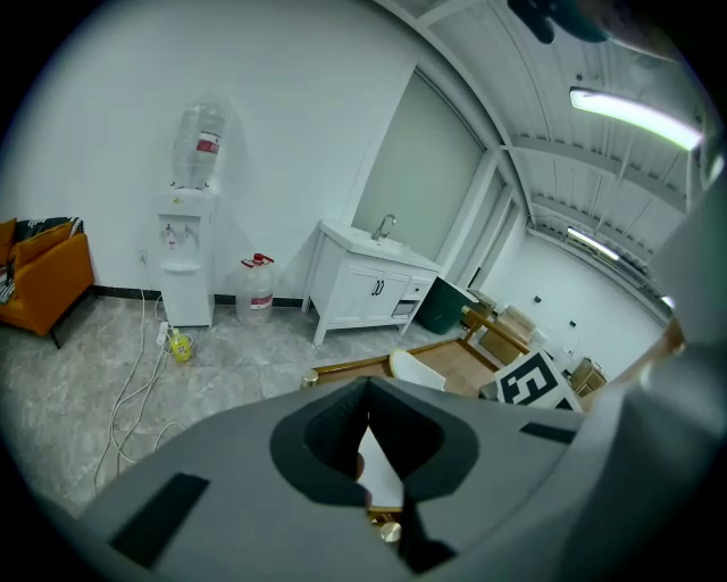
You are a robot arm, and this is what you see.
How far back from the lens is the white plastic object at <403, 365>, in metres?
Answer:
0.381
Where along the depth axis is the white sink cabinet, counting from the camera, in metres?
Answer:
1.064
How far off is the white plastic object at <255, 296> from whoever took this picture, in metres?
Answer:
1.048
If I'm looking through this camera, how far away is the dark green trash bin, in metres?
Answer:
1.864
